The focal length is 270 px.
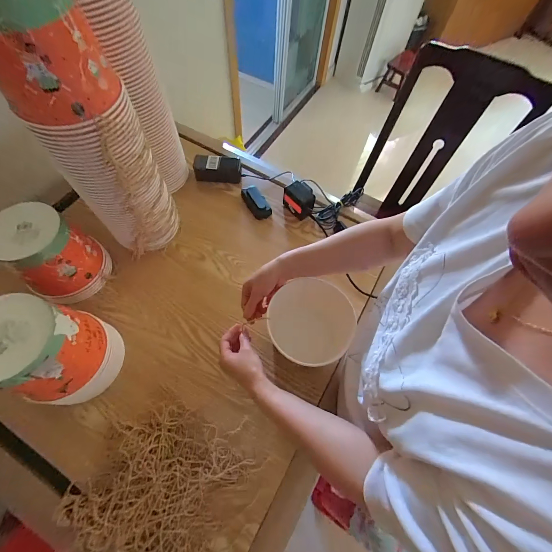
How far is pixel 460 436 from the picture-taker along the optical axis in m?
0.203

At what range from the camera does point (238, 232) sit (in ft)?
2.392

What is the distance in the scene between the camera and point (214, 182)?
797 millimetres

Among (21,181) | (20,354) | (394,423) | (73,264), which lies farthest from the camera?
(21,181)

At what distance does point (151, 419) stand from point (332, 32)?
9.269 ft

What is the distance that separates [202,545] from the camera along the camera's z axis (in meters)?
0.446

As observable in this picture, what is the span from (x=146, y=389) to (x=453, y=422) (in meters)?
0.535

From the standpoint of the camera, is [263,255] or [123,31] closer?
[123,31]

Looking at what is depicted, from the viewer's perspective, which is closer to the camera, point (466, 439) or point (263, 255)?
point (466, 439)

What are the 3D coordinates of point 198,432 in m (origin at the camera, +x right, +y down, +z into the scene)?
(-0.145, 0.294, 0.516)

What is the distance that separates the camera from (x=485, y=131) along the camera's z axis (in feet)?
3.052

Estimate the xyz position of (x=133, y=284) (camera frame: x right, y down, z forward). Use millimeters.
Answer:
(-327, 19, 633)

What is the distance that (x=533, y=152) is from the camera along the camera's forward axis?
255mm

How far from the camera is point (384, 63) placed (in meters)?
2.263

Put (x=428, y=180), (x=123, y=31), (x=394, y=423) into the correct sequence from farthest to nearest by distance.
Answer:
(x=428, y=180)
(x=123, y=31)
(x=394, y=423)

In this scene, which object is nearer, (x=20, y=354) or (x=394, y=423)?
(x=394, y=423)

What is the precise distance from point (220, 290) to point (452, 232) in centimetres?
47.5

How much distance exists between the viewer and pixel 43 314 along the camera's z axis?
0.408m

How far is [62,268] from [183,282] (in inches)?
9.01

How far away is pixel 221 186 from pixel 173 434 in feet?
2.050

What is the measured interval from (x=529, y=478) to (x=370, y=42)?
2.729 m

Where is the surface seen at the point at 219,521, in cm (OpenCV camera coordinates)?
(-9.5, 41.2, 46.1)

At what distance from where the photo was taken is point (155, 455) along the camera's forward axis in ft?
1.562
